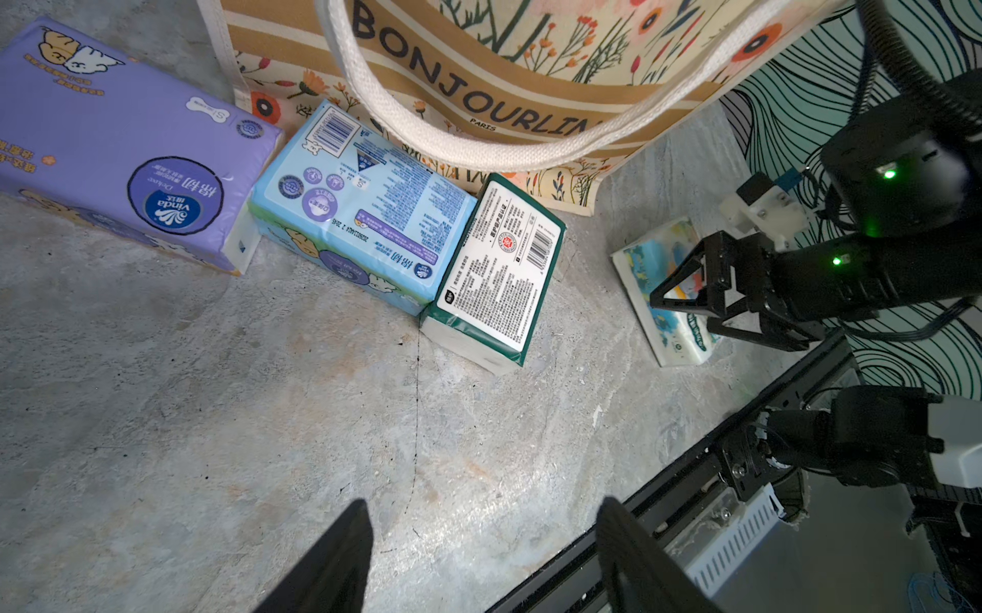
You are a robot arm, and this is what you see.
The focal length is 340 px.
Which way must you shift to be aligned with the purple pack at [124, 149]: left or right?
Left.
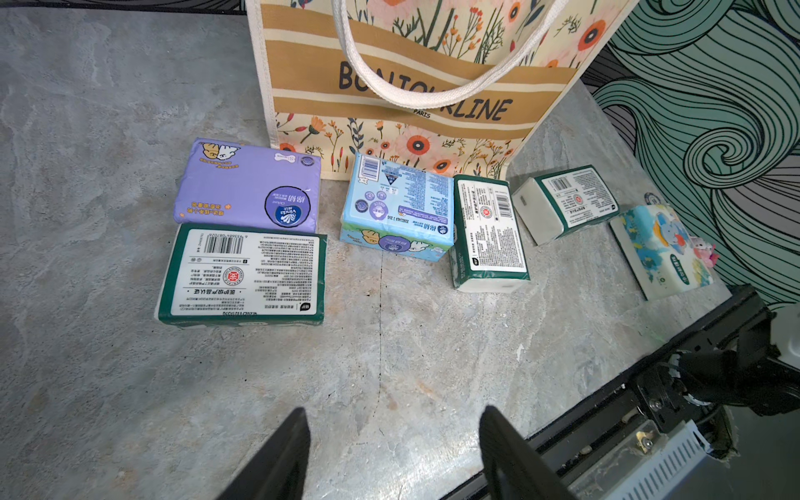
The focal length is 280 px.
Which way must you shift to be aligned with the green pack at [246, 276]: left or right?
Left.
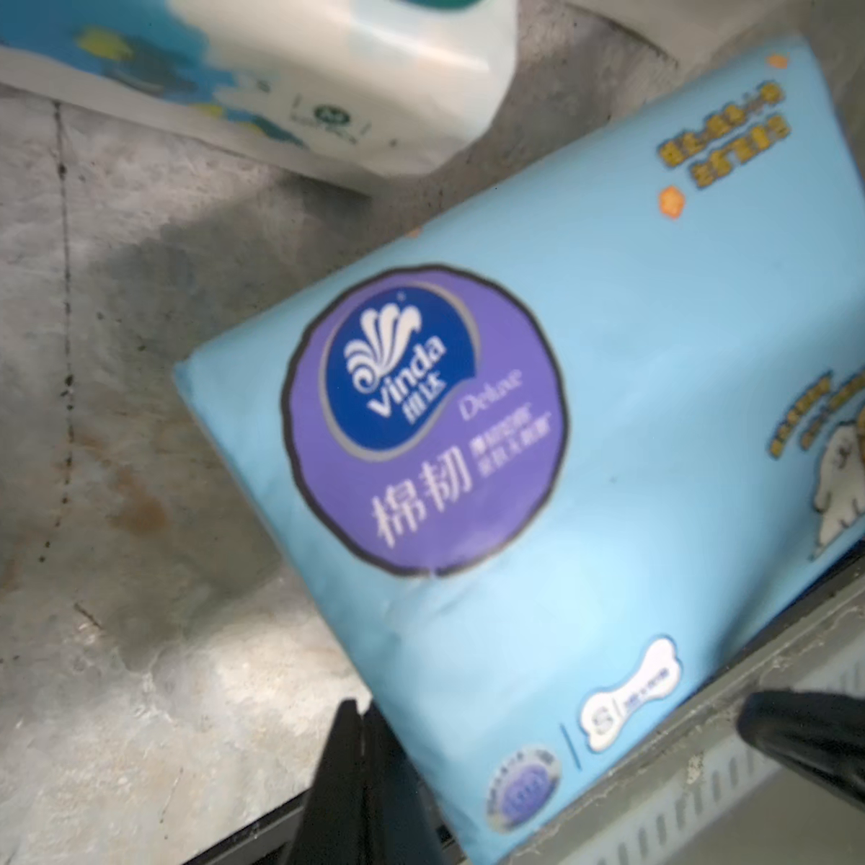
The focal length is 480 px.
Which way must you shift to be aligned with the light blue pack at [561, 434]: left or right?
Right.
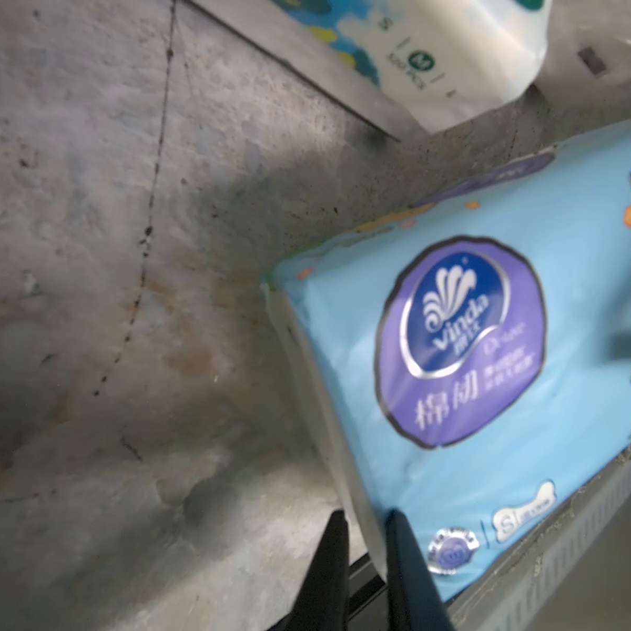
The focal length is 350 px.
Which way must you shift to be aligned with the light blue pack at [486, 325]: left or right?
Right.
